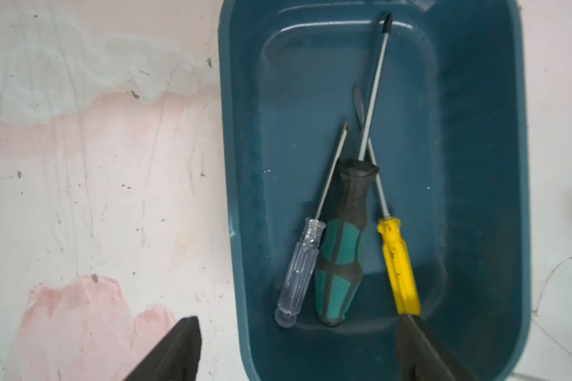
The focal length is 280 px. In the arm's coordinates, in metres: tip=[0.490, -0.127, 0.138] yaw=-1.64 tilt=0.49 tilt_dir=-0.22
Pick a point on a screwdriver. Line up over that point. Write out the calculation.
Screwdriver: pixel (305, 253)
Spot straight below the gripper: (286, 248)
Gap right in the image: about 0.013 m
Gap up in the image: about -0.001 m
Image right, in the arm's axes = (cos(yaw), sin(yaw)) = (cos(-1.64), sin(-1.64)) = (-0.069, -0.998)
Image up, in the arm's axes = (-sin(yaw), cos(yaw)) = (0.998, -0.069)
Move = gap right * image right + gap up * image up = 0.013 * (-0.069, -0.998) + (-0.001) * (0.998, -0.069) = (-0.002, -0.013) m
New position = tip + move = (0.490, -0.127) + (-0.002, -0.013) = (0.488, -0.140) m
Length of the move = sqrt((-0.002)^2 + (-0.013)^2) = 0.013 m
Lined up before moving (within 0.02 m)? 0.013 < 0.02, so yes
